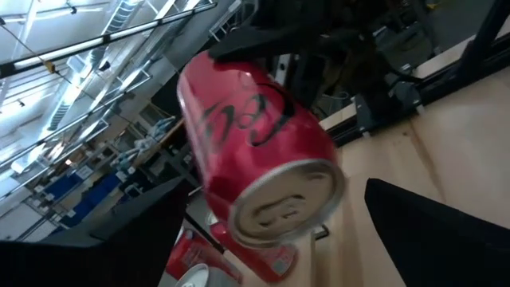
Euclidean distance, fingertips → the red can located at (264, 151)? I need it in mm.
20 millimeters

